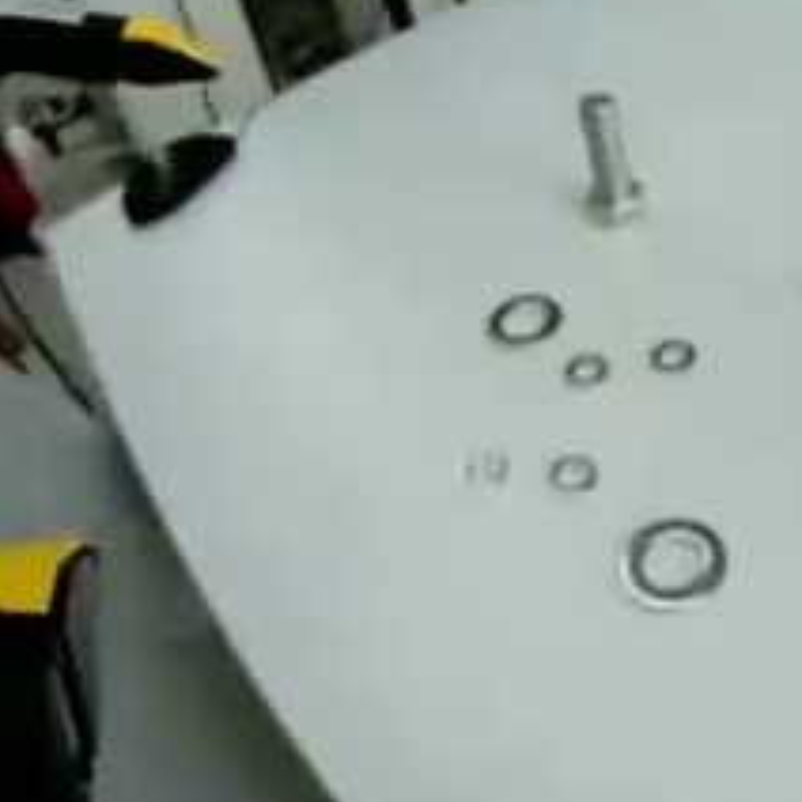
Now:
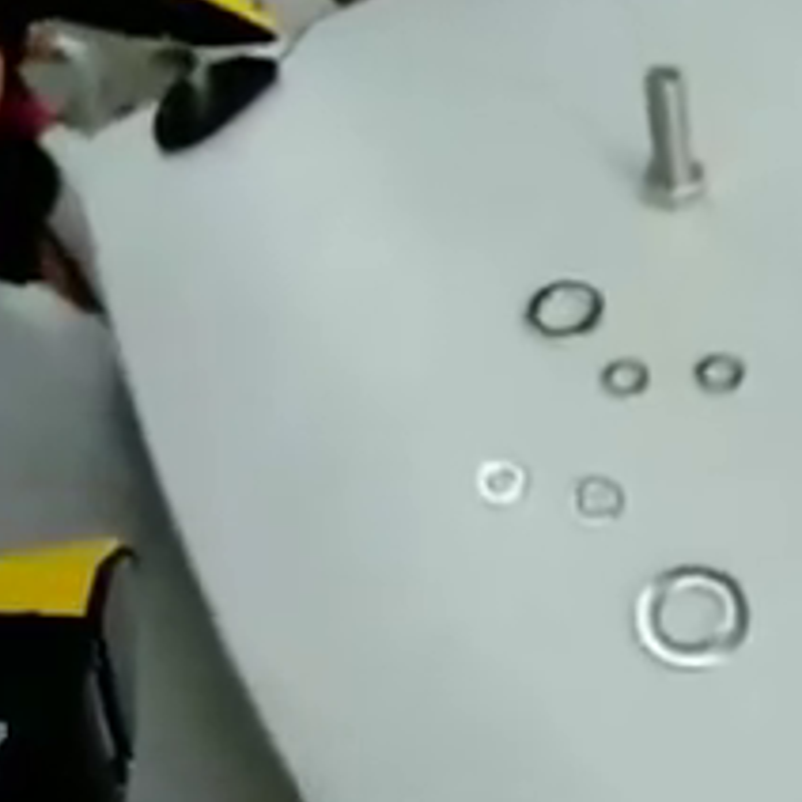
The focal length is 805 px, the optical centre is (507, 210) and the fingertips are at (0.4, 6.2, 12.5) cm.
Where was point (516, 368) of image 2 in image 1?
[484, 374]
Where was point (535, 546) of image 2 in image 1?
[515, 523]
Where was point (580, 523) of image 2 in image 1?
[558, 498]
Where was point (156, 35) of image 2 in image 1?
[109, 108]
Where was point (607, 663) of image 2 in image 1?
[591, 616]
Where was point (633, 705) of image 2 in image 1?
[620, 650]
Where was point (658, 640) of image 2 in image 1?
[640, 589]
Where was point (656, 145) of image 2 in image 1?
[596, 169]
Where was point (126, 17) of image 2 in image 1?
[85, 65]
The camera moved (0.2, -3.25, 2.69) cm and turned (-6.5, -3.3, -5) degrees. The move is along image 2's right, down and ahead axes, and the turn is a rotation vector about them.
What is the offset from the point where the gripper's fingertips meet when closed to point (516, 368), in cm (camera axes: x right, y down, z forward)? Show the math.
Same point in image 1: (484, 374)
Lens distortion: small
With the camera's turn undone = (484, 374) rotated by (6.5, 3.3, 5) degrees = (520, 280)
Parallax in y = 280 - 368 = -88 px
Pixels from centre = 280 - 210 = 70 px
Depth = (focal length · move down - pixels from centre · move ahead) / parallax = (805 · (-3.25) - 70 · 2.69) / (-88) = (-2616.25 - 188.3) / (-88) = -2804.55 / (-88) = 31.9 cm
Right of the camera = (x - centre x) · depth / focal length = (516 - 507) · 31.9 / 805 = 0.4 cm
Down from the camera = (y - centre y) · depth / focal length = (368 - 210) · 31.9 / 805 = 6.3 cm
From the fingertips = (right, down, depth) - fingertips = (0.4, 6.3, 31.9) - (0.4, 6.2, 12.5) = (0.0, 0.1, 19.4) cm
Is that point where the fingertips would close? no
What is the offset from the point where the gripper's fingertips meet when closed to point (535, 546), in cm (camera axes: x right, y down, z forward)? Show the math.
Same point in image 1: (515, 523)
Lens distortion: noticeable, but triangulation still works here
With the camera's turn undone = (515, 523) rotated by (6.5, 3.3, 5) degrees = (538, 424)
Parallax in y = 424 - 546 = -122 px
Pixels from centre = 424 - 210 = 214 px
Depth = (focal length · move down - pixels from centre · move ahead) / parallax = (805 · (-3.25) - 214 · 2.69) / (-122) = (-2616.25 - 575.66) / (-122) = -3191.91 / (-122) = 26.2 cm
Right of the camera ≈ 1.0 cm
Down from the camera ≈ 11.7 cm
From the fingertips = (right, down, depth) - fingertips = (1.0, 11.7, 26.2) - (0.4, 6.2, 12.5) = (0.6, 5.5, 13.7) cm
Is that point where the fingertips would close? no
